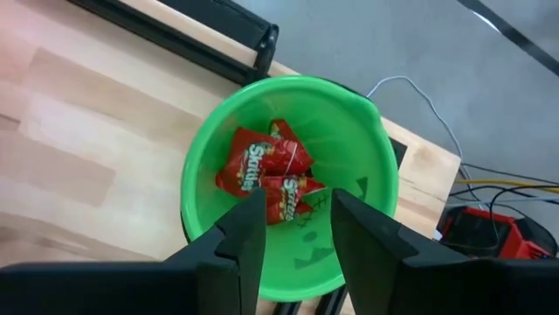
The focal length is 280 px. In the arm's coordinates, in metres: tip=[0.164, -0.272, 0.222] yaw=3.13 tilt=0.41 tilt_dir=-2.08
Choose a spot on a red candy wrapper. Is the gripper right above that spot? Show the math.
Red candy wrapper: pixel (260, 153)
Where the gripper would land: (252, 173)
Error right in the image ≈ 0.008 m
Error up in the image ≈ 0.020 m
Image right, in the arm's axes = (cos(yaw), sin(yaw)) = (cos(3.13), sin(3.13)) = (-1.000, 0.012)
Image up, in the arm's axes = (-sin(yaw), cos(yaw)) = (-0.012, -1.000)
Move = error right * image right + error up * image up = 0.008 * (-1.000, 0.012) + 0.020 * (-0.012, -1.000) = (-0.008, -0.020) m
Goal = tip + move = (0.164, -0.272) + (-0.008, -0.020) = (0.156, -0.292) m
Length of the move = sqrt((-0.008)^2 + (-0.020)^2) = 0.022 m
Lined up (within 0.02 m)? 0.022 >= 0.02, so no
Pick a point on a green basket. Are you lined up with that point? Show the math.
Green basket: pixel (333, 117)
Where the gripper would land: (252, 173)
Error right in the image ≈ 0.065 m
Error up in the image ≈ 0.051 m
Image right, in the arm's axes = (cos(yaw), sin(yaw)) = (cos(3.13), sin(3.13)) = (-1.000, 0.012)
Image up, in the arm's axes = (-sin(yaw), cos(yaw)) = (-0.012, -1.000)
Move = error right * image right + error up * image up = 0.065 * (-1.000, 0.012) + 0.051 * (-0.012, -1.000) = (-0.066, -0.050) m
Goal = tip + move = (0.164, -0.272) + (-0.066, -0.050) = (0.098, -0.322) m
Length of the move = sqrt((-0.066)^2 + (-0.050)^2) = 0.083 m
Lined up (within 0.02 m)? 0.083 >= 0.02, so no
